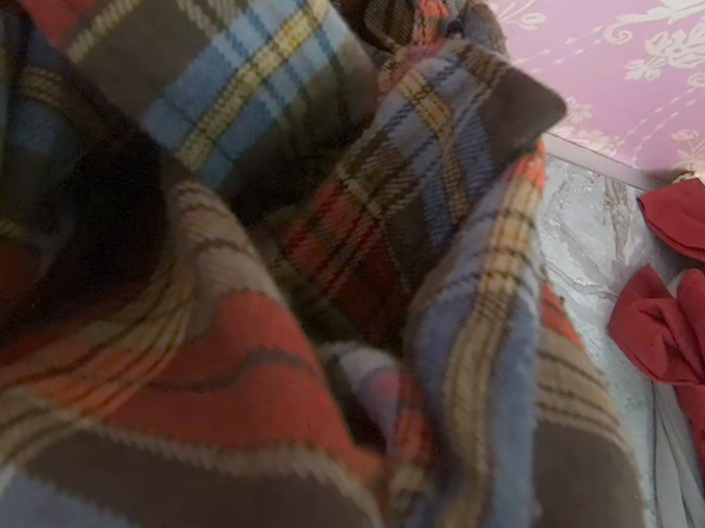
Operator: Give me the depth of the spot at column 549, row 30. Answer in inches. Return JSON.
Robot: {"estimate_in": 17.8}
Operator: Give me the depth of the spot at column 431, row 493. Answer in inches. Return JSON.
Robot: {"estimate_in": 2.8}
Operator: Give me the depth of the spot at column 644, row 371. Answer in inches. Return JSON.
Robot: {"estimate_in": 20.7}
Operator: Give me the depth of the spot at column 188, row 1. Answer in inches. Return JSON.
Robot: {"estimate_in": 3.2}
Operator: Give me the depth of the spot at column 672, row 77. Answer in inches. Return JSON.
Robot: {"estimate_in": 19.3}
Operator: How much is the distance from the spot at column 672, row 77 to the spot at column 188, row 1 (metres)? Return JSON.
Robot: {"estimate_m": 0.514}
